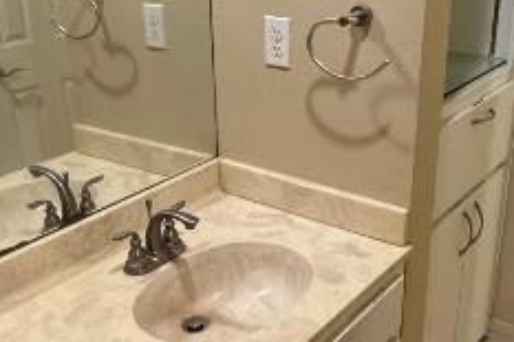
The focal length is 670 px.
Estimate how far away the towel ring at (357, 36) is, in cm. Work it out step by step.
Edges: (304, 48), (374, 23)
Physical span ≈ 15.0 cm
Span in the image = √((374 − 304)² + (48 − 23)²) = 74 px
Distance = focal length × physical span / span in the image = 670 × 15.0 / 74 = 135.8 cm
